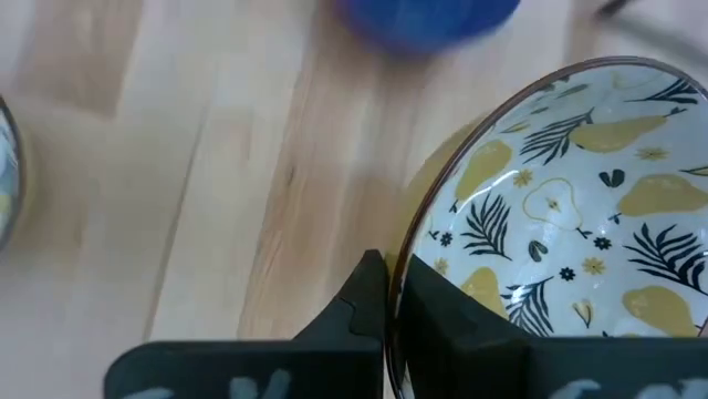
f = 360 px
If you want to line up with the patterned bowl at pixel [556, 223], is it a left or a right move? right
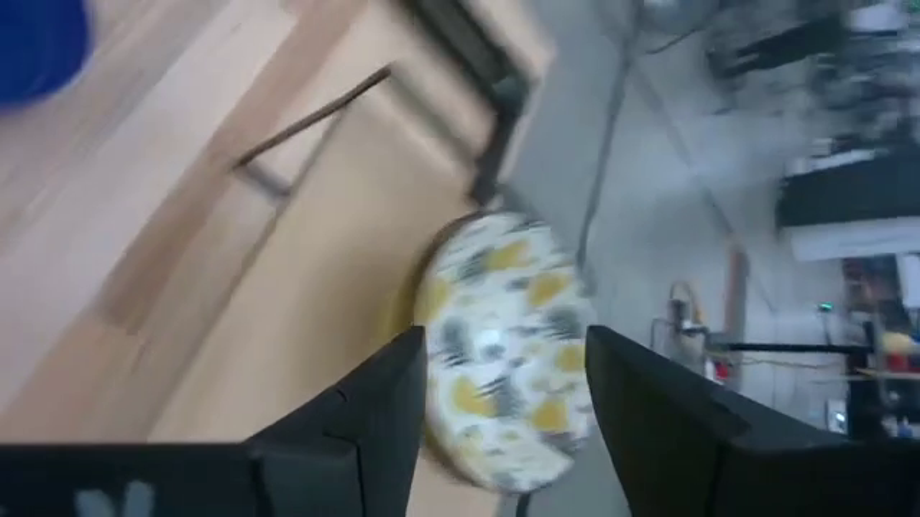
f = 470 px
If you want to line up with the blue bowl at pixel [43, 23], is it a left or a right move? left
